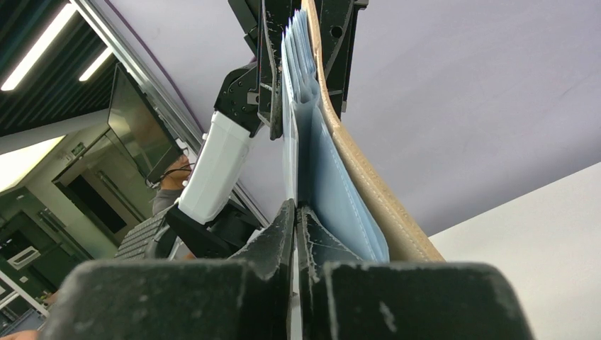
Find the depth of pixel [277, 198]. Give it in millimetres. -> 782 millimetres
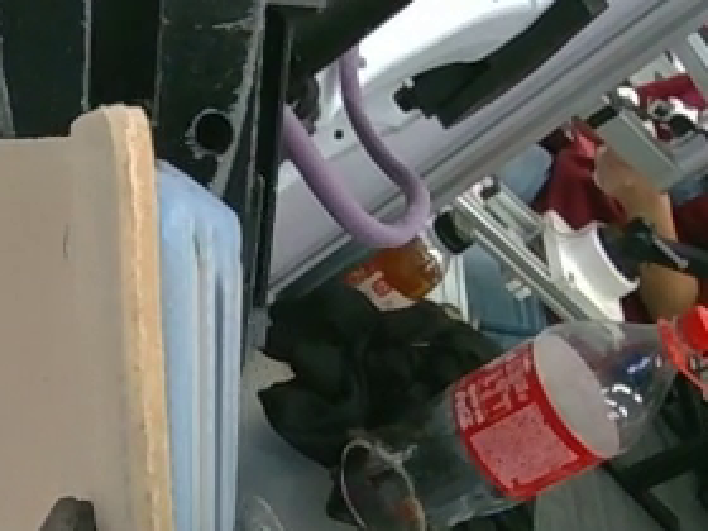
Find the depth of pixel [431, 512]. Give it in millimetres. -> 919 millimetres
